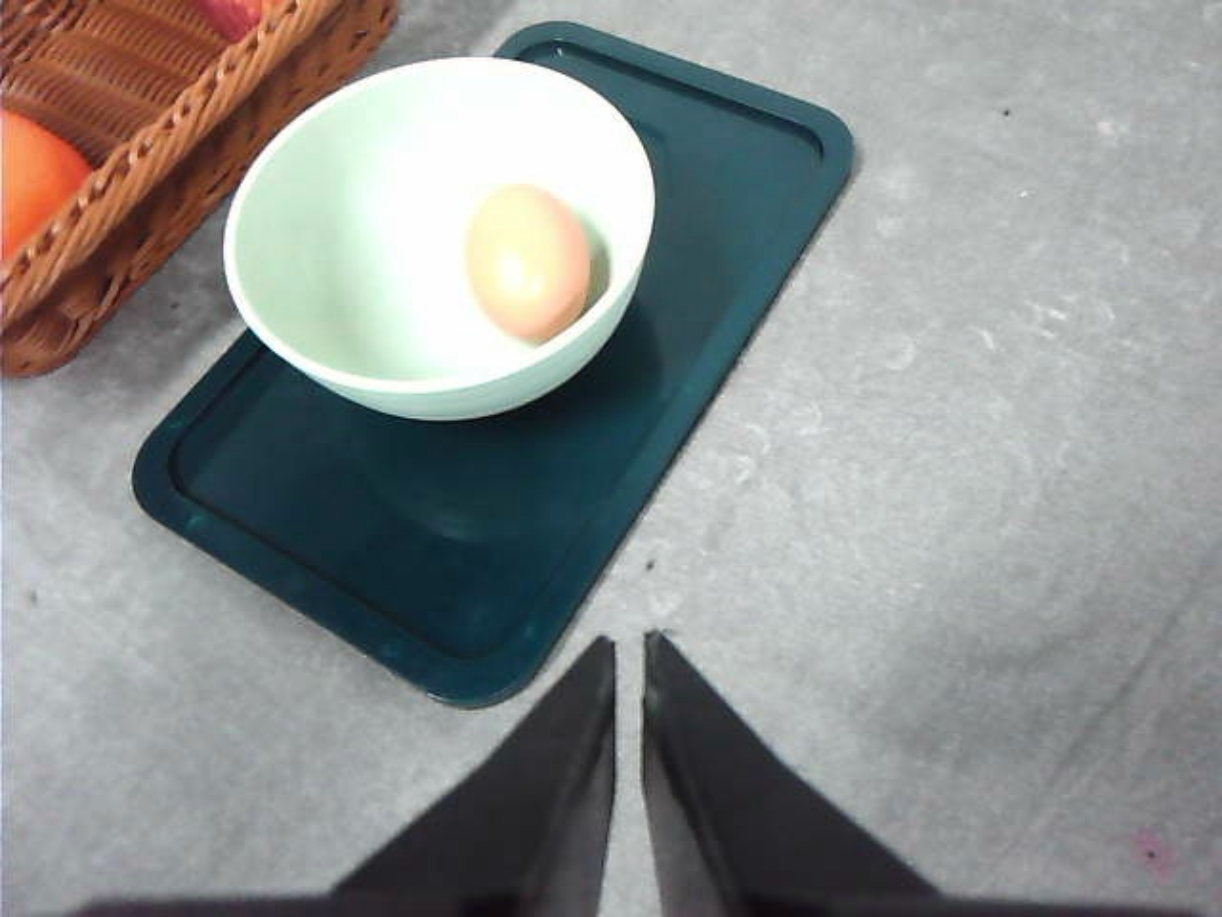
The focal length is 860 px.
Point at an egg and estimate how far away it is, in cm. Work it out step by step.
Location: (529, 260)
Edge pixels: (464, 264), (594, 264)
Span in the image = 594 − 464 = 130 px
Actual span ≈ 4.5 cm
Distance = focal length × actual span ÷ span in the image = 860 × 4.5 ÷ 130 = 29.8 cm
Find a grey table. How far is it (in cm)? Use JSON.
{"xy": [993, 478], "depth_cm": 28.2}
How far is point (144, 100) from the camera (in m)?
0.379
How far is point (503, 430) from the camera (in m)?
0.300
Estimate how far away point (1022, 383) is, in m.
0.297
